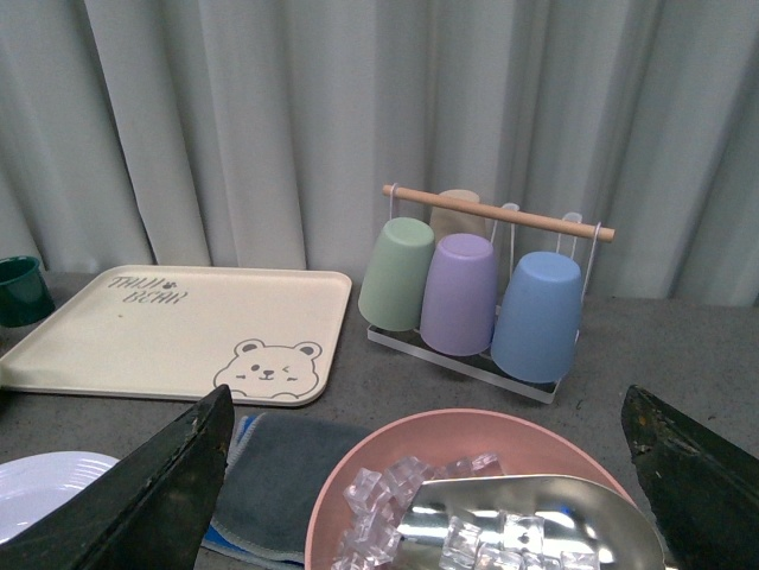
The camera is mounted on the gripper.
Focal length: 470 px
[INFO] in-hand camera vertical offset from the gripper's centerline to the plate near [38, 483]: down by 0.263 meters
[INFO] gripper advance to level with the plate near [38, 483]: 0.179 meters
[INFO] the plate near [38, 483] side relative to gripper (left/right): left
